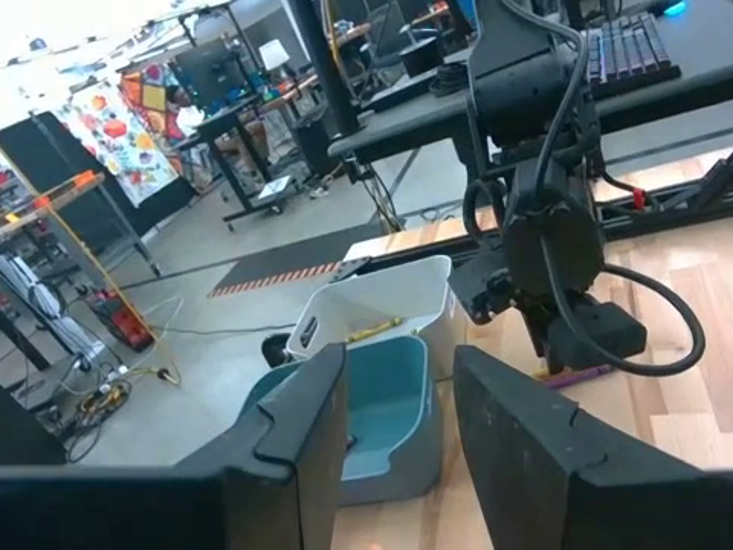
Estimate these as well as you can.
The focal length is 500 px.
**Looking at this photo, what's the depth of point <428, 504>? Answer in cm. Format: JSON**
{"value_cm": 41.7}

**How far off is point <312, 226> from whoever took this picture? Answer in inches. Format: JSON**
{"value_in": 148.4}

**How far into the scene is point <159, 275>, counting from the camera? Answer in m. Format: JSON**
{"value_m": 4.363}

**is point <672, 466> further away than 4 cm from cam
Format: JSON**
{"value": true}

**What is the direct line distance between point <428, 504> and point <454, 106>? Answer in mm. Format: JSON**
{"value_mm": 741}

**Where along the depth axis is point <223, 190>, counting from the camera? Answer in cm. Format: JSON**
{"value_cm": 559.1}

